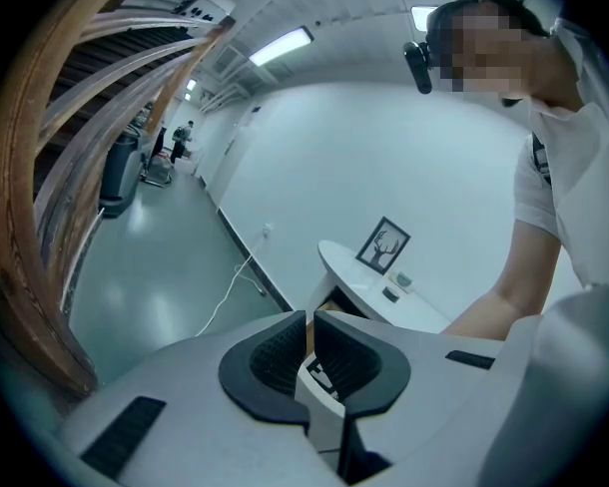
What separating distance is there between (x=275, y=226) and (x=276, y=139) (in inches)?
42.57

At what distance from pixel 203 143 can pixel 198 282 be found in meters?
5.12

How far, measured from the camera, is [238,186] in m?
1.83

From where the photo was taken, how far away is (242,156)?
6.382 feet

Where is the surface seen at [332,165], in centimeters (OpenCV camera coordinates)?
(21.8, -60.2, 106.5)

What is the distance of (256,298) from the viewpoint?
112.2 centimetres

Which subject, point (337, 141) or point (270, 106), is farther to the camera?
point (270, 106)

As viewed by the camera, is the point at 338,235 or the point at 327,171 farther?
the point at 327,171

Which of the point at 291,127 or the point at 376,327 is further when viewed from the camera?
the point at 291,127

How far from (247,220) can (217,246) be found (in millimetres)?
430

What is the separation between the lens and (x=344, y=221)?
97.0 centimetres

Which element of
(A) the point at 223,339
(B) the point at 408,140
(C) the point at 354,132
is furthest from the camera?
(C) the point at 354,132

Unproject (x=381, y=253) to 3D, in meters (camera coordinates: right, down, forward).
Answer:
(0.314, 0.044, 0.573)

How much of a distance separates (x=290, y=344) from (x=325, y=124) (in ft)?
5.21

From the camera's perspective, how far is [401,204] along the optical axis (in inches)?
30.46

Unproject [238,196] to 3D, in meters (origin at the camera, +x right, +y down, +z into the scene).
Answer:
(-0.852, -0.604, 1.795)

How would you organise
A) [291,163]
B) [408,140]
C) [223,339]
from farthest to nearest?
[291,163] > [408,140] > [223,339]

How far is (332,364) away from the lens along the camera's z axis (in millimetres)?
82

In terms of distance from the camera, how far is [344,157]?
3.328ft

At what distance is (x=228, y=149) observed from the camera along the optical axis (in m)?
2.35

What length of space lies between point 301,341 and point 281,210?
1289 mm

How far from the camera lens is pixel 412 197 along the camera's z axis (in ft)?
2.42

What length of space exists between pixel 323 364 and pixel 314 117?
69.94 inches
